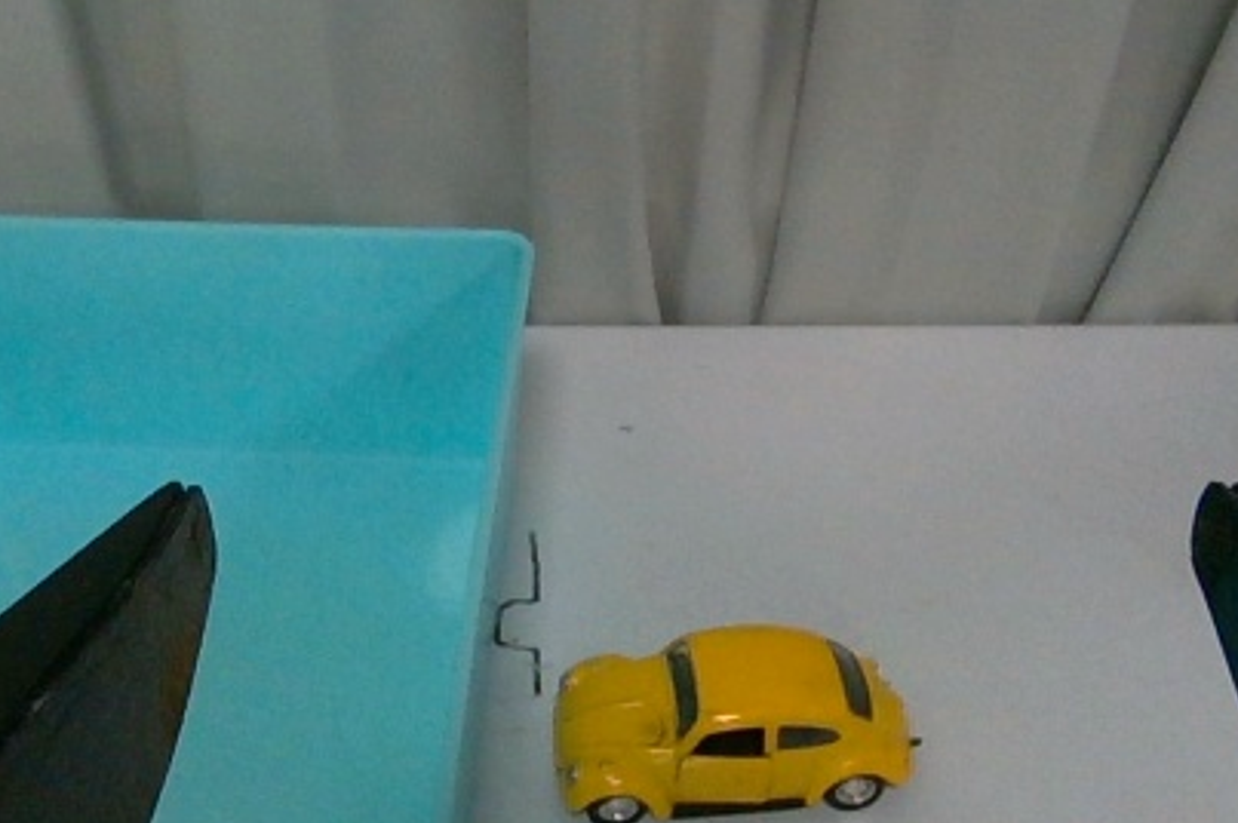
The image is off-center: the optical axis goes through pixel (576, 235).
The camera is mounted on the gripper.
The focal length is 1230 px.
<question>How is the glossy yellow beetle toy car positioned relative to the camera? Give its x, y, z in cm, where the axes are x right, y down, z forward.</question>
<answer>[4.6, 13.5, 34.3]</answer>
